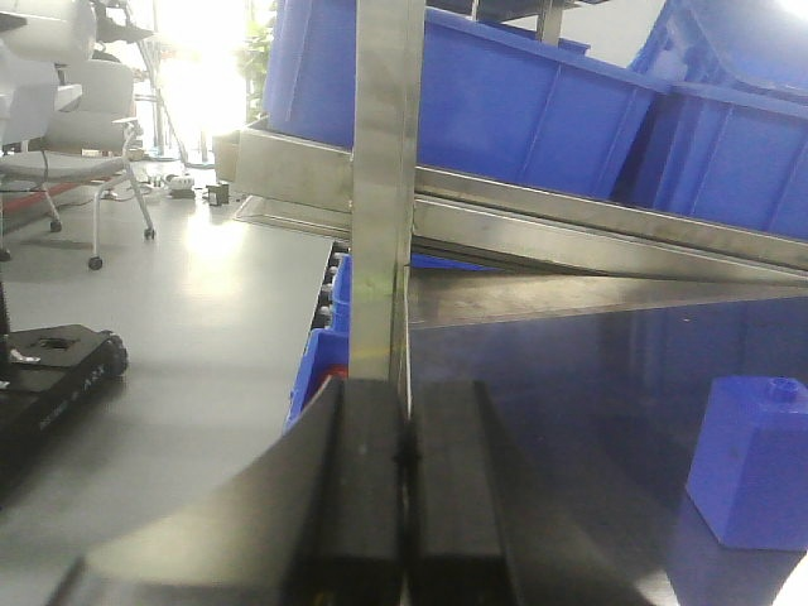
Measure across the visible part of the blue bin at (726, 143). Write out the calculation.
Actual size ~ 14.4 cm
Edges: (711, 220), (737, 92)
Size in pixels = sqrt((737 - 711)**2 + (220 - 92)**2) = 131 px
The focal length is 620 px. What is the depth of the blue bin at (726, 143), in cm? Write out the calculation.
Distance from the camera = focal length * actual size / size in pixels = 620 * 14.4 / 131 = 68.2 cm
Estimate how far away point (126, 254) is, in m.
2.802
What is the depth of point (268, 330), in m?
2.152
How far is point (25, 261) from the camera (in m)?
2.627
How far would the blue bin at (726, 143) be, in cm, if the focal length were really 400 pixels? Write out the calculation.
Distance from the camera = focal length * actual size / size in pixels = 400 * 14.4 / 131 = 44.0 cm
